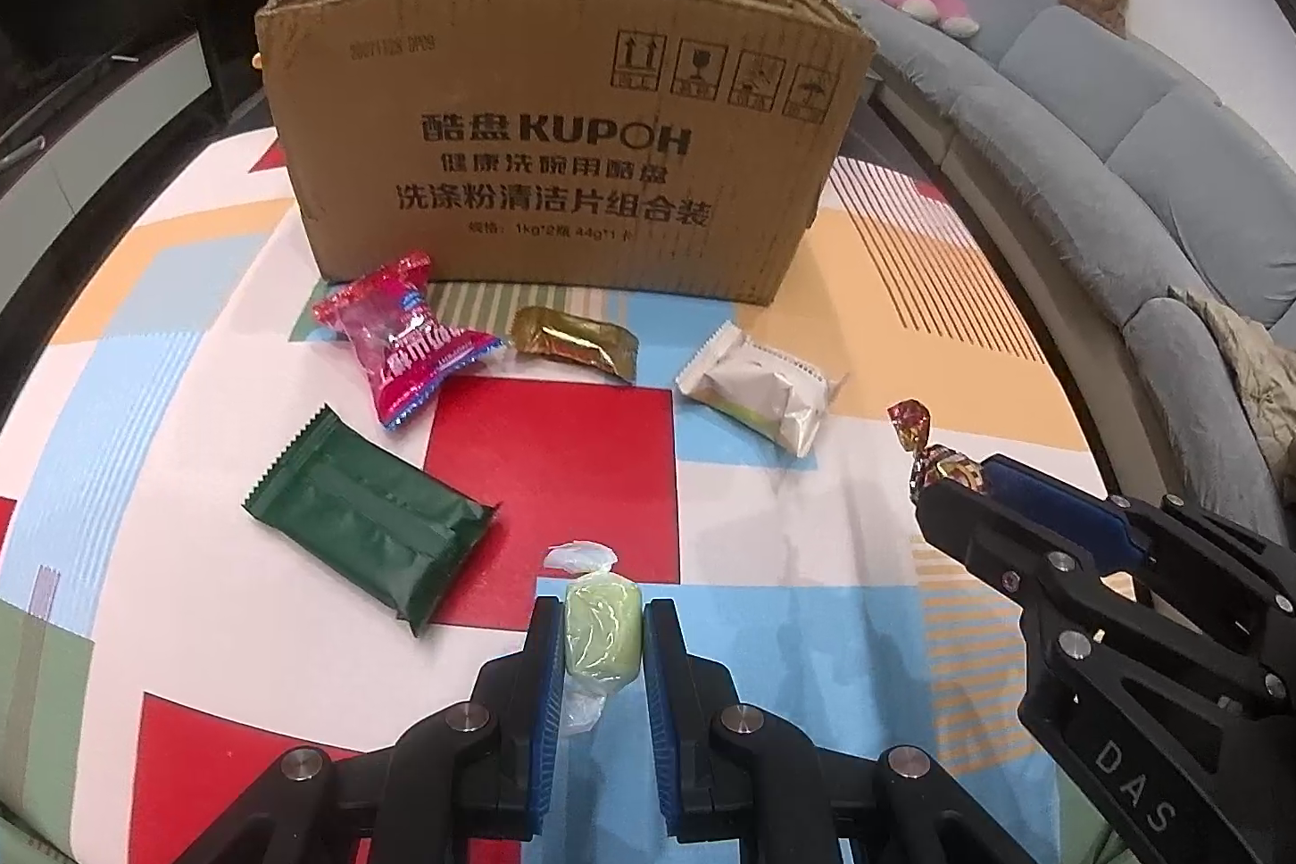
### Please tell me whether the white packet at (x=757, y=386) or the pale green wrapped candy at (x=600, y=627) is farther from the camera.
white packet

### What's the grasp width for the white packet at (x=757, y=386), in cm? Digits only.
3.4

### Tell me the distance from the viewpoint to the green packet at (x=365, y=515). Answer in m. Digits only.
0.181

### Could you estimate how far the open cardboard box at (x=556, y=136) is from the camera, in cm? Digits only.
18.2

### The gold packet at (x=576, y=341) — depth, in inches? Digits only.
8.7

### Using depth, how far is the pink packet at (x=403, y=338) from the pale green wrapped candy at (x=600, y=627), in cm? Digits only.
14.1

